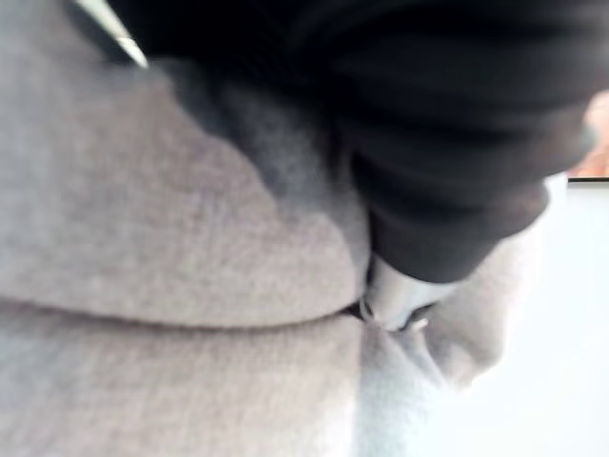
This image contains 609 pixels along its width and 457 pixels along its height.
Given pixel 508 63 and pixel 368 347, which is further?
pixel 368 347

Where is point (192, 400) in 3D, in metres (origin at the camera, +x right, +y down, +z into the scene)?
(-0.026, 0.035, 0.062)

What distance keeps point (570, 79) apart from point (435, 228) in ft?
0.107

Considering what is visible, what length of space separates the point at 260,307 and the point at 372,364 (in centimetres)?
4.4

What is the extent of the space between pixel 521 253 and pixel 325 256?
0.200ft

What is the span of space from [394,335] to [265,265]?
0.188 ft

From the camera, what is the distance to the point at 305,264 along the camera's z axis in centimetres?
7.0

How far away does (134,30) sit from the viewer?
0.062 metres

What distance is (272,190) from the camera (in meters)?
0.065

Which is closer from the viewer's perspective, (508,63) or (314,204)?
(508,63)

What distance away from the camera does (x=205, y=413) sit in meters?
0.063

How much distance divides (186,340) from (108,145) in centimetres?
4.3

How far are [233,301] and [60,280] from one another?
1.25 inches

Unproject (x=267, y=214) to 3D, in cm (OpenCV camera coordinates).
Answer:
(-1.0, -0.5, 6.4)

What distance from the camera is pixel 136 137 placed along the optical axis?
0.055 metres

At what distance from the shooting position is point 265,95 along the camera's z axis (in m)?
0.064

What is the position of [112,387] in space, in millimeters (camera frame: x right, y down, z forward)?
(-38, 29, 55)

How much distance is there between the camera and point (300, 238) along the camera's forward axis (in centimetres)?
6.8

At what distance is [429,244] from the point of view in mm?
68

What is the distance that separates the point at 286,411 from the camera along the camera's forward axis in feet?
0.239
